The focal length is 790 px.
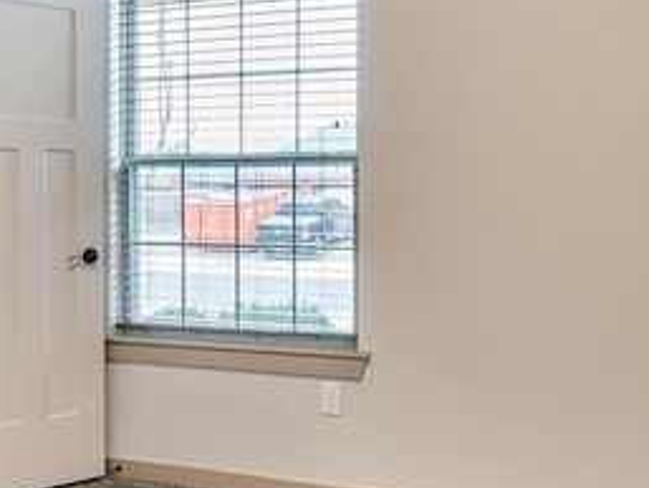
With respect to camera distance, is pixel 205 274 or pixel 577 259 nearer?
pixel 577 259

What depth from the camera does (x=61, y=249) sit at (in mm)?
3176

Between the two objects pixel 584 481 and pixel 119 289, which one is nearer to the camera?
pixel 584 481

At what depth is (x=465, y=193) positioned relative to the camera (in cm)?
290

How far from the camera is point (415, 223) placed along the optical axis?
2962 mm

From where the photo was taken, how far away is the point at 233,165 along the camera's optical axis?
10.6 ft

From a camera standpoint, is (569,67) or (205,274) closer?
(569,67)

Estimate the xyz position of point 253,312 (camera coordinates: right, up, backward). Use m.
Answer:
(-0.29, -0.27, -3.24)

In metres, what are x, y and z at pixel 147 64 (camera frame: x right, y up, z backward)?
(-0.76, 0.77, -3.34)

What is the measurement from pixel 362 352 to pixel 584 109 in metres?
1.18

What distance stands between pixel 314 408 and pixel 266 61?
4.54 feet

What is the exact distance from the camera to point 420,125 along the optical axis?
2.94 metres

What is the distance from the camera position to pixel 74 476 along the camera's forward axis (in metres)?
3.22

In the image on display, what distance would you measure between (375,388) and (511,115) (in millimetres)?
1123

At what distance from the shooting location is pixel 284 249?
10.4 ft

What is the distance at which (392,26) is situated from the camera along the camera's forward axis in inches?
116

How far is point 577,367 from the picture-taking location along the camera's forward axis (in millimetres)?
2815

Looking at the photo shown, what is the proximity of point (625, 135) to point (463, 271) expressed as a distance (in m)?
0.72

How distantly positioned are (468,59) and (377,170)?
0.52 m

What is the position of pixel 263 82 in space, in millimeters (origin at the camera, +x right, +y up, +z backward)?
(-249, 654, -3162)
